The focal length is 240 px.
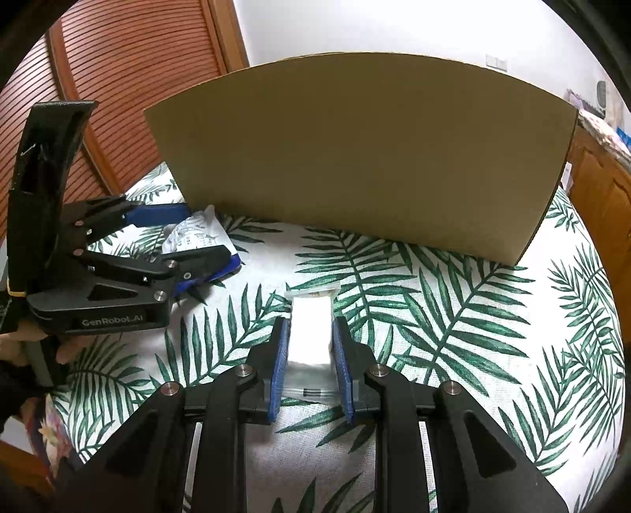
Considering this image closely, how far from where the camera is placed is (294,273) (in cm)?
15.4

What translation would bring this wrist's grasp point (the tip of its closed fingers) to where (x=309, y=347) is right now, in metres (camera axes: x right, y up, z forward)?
(-0.001, -0.002, -0.022)

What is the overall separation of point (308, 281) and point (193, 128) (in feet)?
0.466

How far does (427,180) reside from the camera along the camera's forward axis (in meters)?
0.118

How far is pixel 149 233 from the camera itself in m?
0.220

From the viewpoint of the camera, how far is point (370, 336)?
11.9cm

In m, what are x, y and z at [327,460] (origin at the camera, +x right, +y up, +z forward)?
(0.008, -0.088, 0.081)

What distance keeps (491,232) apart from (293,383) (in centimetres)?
14.3

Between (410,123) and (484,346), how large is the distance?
12.2cm

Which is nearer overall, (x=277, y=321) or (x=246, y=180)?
(x=277, y=321)

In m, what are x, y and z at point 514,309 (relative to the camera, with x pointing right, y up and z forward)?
(0.126, -0.029, 0.107)

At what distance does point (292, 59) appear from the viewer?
0.090 m

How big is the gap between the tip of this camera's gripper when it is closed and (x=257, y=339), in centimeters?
3.0

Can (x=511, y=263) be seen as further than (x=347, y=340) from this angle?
Yes

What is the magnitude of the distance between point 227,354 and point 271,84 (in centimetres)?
15.2

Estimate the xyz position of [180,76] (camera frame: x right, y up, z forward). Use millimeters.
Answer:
(-479, 698, 616)

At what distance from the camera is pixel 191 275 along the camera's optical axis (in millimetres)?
139

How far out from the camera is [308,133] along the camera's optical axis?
126 millimetres

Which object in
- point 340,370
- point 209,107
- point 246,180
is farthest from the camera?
point 246,180

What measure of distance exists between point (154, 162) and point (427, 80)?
34.37 inches

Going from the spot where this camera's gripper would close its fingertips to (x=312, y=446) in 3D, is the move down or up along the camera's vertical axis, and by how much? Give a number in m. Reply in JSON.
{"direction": "down", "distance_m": 0.046}

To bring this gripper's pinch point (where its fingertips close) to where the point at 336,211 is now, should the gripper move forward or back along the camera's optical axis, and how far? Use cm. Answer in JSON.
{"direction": "forward", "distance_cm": 3.1}

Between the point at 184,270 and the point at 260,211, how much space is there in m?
0.081

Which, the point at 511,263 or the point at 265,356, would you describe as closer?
the point at 265,356

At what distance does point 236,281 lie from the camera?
15.6cm

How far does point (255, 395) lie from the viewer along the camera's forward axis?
66mm

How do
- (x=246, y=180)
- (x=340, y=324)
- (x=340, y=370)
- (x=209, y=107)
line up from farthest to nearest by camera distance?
1. (x=246, y=180)
2. (x=209, y=107)
3. (x=340, y=324)
4. (x=340, y=370)
